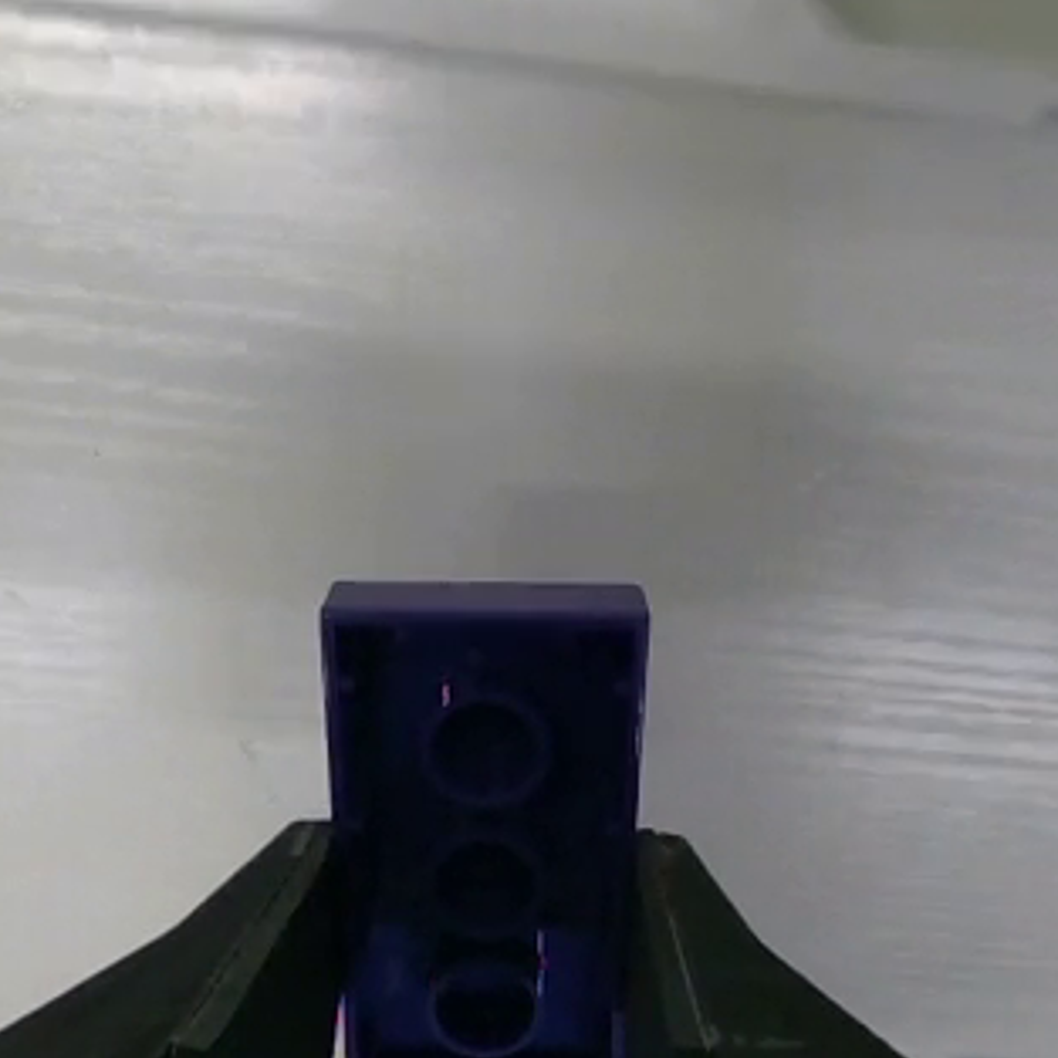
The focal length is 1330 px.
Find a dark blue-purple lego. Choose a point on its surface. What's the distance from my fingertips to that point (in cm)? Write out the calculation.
Where the fingertips would meet: at (462, 861), depth ≈ 14.9 cm
Dark blue-purple lego: at (485, 708), depth ≈ 13.1 cm
Ahead = object depth − fingertip depth = 13.1 − 14.9 = -1.8 cm
Right of the fingertips ≈ 0.3 cm
Down from the fingertips ≈ -1.7 cm
Total distance = √(ahead² + right² + down²) = √((-1.8)² + 0.3² + (-1.7)²) = 2.5 cm
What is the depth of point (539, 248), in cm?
16.1
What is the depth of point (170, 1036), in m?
0.087
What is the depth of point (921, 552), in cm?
17.9
